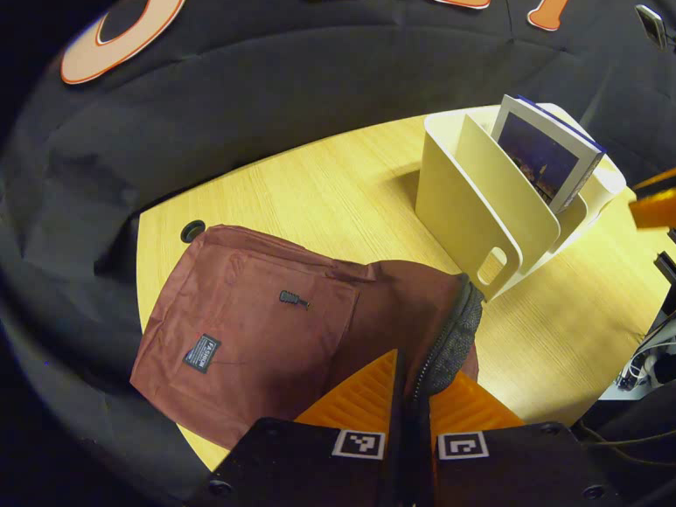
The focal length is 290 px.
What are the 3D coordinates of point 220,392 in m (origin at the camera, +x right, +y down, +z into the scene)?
(-0.139, 0.168, 0.255)

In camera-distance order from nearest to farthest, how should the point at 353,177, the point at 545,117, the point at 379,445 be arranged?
the point at 379,445, the point at 545,117, the point at 353,177

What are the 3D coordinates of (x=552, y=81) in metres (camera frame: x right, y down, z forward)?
(0.631, -0.636, 0.526)

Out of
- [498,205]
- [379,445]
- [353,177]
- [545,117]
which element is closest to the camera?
[379,445]

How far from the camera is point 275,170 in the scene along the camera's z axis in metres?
0.530

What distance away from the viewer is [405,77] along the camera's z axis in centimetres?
45.7

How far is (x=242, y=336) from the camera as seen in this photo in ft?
0.965

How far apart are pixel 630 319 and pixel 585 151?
39.8 cm

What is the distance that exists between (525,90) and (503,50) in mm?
250

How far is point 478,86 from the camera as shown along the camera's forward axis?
0.524 m

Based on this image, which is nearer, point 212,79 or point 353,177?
point 212,79

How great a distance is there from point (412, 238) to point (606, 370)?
1.418ft

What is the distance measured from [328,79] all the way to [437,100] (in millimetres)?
310

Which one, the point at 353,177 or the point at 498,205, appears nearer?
the point at 498,205

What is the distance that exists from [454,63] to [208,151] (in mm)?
546

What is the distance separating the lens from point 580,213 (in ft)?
0.998

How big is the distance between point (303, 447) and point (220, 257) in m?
0.298

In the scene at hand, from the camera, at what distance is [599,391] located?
24.2 cm

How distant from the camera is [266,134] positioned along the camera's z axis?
0.485m

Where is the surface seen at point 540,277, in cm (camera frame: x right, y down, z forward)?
(32.9, 4.9, 37.0)

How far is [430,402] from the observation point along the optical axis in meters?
0.091

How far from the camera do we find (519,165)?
0.317 metres
